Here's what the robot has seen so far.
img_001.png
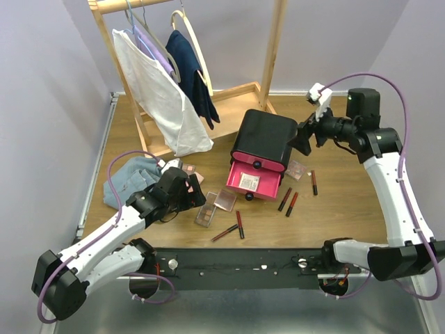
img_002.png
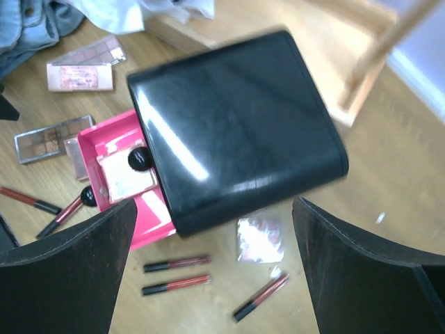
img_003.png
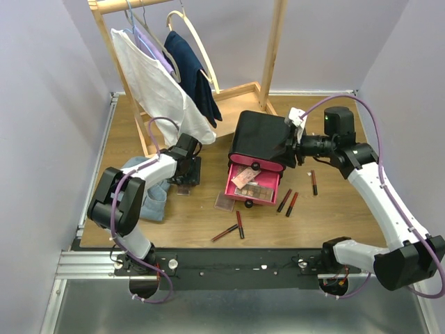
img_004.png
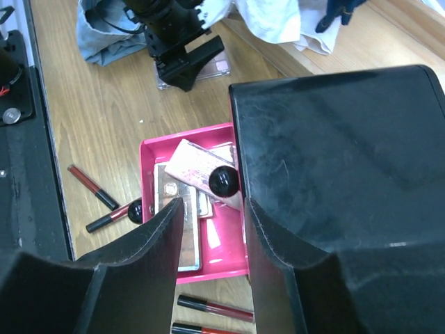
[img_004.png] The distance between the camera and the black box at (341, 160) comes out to 8.9 inches.
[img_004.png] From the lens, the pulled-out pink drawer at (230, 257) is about 12.2 inches away.
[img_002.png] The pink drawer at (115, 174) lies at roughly 14.5 inches from the camera.
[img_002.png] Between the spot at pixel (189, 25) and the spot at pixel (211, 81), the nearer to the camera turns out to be the spot at pixel (211, 81).
